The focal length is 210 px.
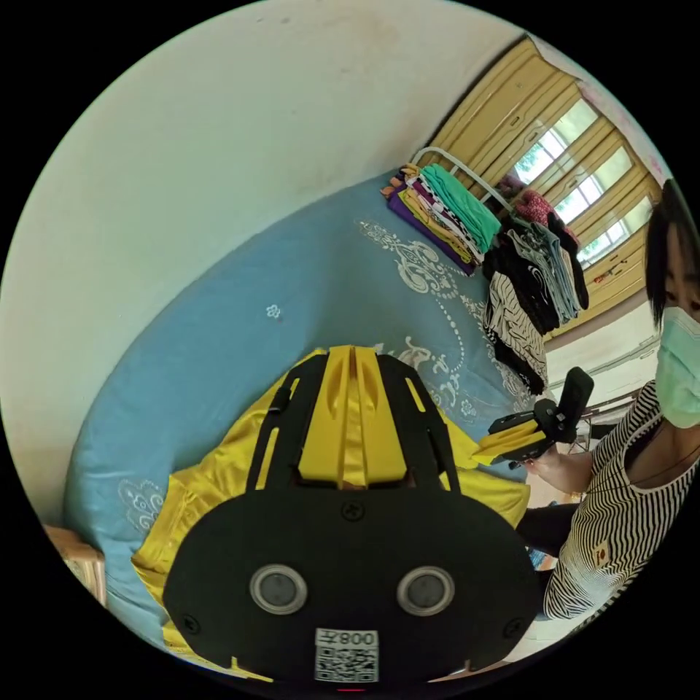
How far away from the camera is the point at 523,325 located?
0.625m

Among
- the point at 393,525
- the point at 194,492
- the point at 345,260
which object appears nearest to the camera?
the point at 393,525

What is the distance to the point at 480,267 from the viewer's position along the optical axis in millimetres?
767

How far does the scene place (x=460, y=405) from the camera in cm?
45.0

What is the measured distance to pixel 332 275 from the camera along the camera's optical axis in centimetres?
43.1

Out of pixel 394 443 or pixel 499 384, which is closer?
pixel 394 443

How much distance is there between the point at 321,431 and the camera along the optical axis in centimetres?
7.5

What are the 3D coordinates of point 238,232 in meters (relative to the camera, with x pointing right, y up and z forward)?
(-0.249, 0.267, 0.361)

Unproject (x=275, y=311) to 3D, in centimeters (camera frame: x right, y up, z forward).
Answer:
(-13.8, 7.9, 35.3)

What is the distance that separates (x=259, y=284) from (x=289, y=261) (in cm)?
9.0

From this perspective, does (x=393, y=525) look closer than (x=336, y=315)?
Yes

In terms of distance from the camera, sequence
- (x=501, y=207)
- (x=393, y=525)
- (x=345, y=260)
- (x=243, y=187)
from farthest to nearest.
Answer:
(x=501, y=207)
(x=345, y=260)
(x=243, y=187)
(x=393, y=525)

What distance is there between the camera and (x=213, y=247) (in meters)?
0.328

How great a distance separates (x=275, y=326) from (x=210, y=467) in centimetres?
25.1

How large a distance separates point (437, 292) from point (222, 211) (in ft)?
1.889

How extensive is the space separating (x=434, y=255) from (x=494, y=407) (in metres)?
0.532

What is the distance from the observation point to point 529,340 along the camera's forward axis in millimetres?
607

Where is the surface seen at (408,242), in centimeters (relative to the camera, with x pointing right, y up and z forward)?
(18.6, 37.1, 60.2)

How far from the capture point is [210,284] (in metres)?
0.323

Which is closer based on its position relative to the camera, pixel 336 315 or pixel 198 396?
pixel 198 396

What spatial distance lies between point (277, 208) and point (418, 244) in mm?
465

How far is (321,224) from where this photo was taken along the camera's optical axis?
485 millimetres

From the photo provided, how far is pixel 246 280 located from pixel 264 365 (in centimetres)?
17.7
